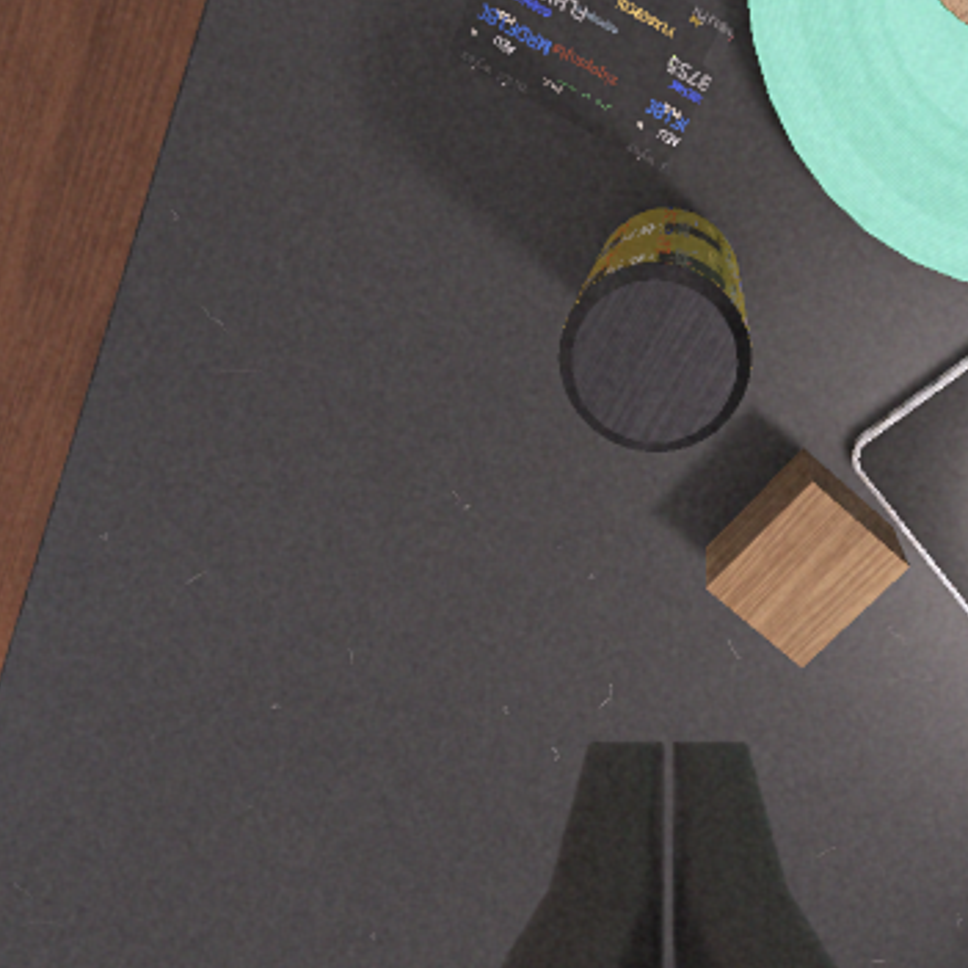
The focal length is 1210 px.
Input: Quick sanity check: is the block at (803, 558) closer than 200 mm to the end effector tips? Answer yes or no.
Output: No.
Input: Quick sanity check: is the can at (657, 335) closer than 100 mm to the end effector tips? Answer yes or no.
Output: No.
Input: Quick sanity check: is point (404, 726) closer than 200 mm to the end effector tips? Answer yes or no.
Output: No.
